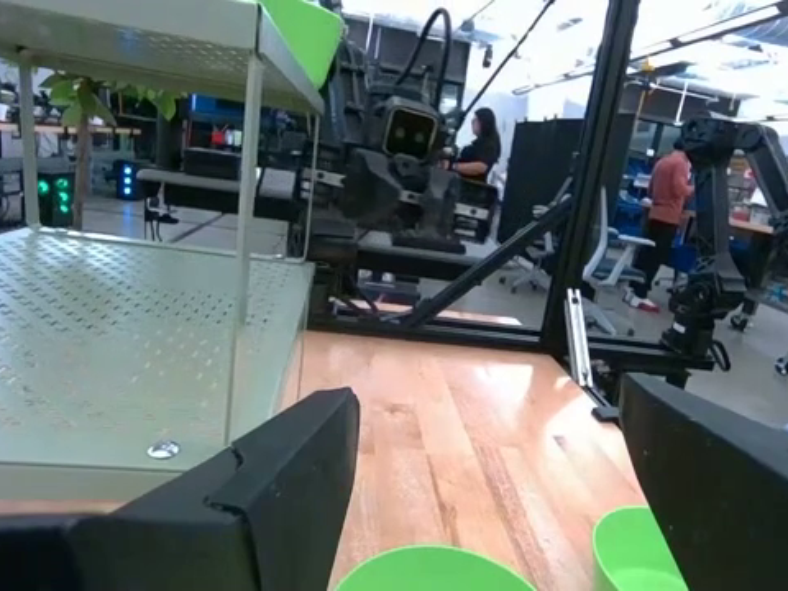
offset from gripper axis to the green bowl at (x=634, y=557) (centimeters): 12.9 right, then 24.1 down
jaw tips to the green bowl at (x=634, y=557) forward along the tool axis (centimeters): 19.1
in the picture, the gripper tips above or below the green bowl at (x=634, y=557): above
